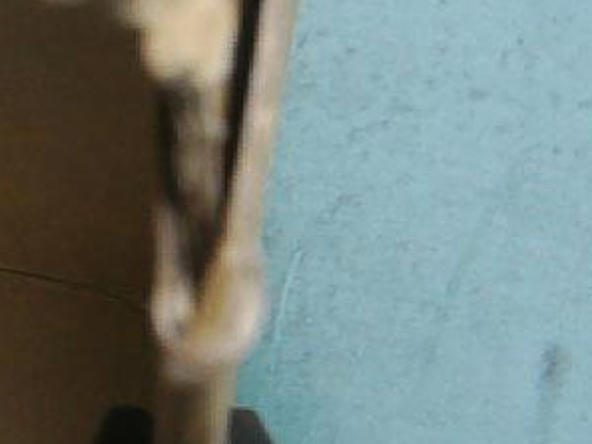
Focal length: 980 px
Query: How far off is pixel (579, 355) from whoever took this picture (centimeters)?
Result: I'd estimate 27.4 cm.
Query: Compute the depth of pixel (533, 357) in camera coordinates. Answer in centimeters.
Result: Roughly 27.3 cm.
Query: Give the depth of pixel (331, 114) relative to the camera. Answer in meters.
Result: 0.279 m.
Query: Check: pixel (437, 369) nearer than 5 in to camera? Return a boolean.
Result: False
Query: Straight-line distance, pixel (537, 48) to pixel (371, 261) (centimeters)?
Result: Somewhere around 7.8 cm.
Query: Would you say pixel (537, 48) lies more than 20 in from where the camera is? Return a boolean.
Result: False
